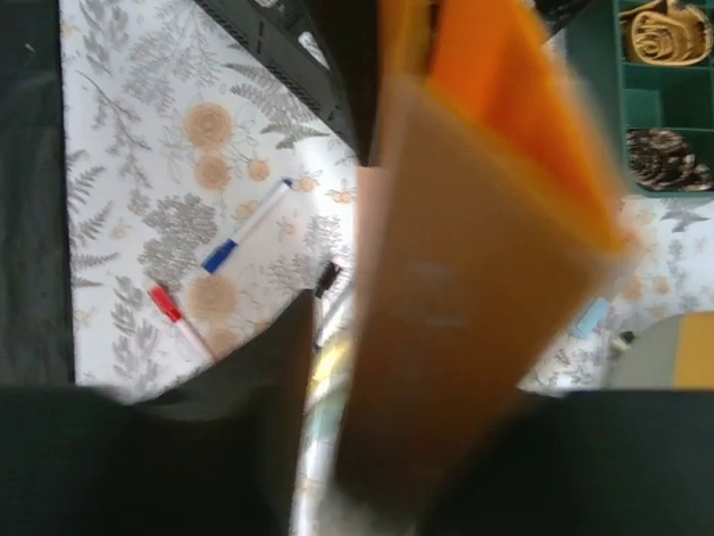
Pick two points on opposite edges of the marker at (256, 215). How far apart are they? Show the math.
Physical size: about 10.4 cm
Edge pixels: (206, 270), (290, 180)
Apparent size = sqrt((290 - 206)^2 + (270 - 180)^2) = 123 px
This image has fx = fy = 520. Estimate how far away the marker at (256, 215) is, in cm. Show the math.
Depth = focal length * physical size / apparent size = 520 * 10.4 / 123 = 44.0 cm
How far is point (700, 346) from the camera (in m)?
0.404
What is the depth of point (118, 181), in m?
0.431
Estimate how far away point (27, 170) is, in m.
0.416
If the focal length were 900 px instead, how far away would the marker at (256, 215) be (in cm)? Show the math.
Depth = focal length * physical size / apparent size = 900 * 10.4 / 123 = 76.1 cm
